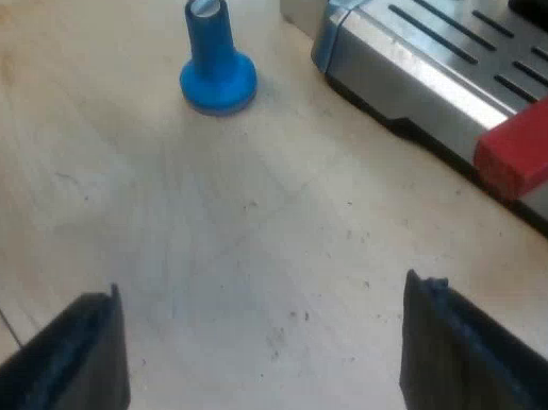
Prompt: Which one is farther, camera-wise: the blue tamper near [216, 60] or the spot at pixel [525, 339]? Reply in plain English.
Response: The blue tamper near [216, 60].

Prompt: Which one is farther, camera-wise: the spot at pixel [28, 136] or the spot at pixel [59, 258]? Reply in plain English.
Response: The spot at pixel [28, 136].

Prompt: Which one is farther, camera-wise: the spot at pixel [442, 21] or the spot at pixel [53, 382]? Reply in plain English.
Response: The spot at pixel [442, 21].

